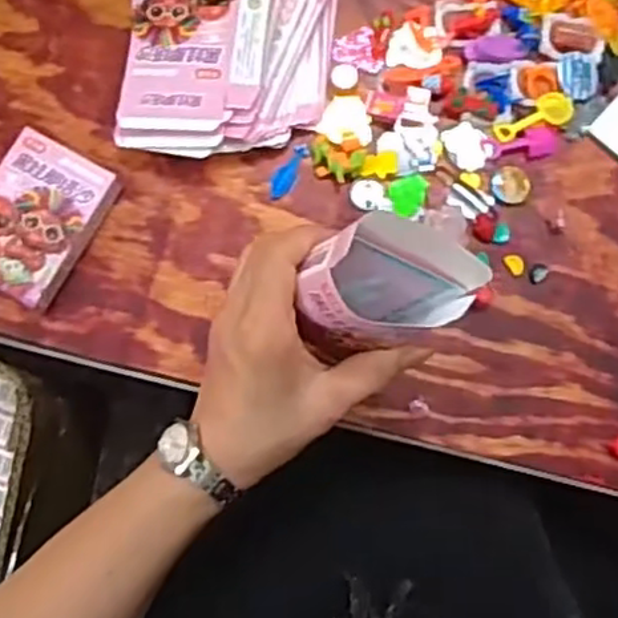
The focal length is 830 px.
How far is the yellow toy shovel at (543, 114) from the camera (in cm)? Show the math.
Endpoints: (499, 143), (571, 99)
Physical span ≈ 5.3 cm
Apparent span = √((571 − 499)² + (143 − 99)²) = 84 px
Distance = focal length × physical span ÷ apparent span = 830 × 5.3 ÷ 84 = 52.4 cm
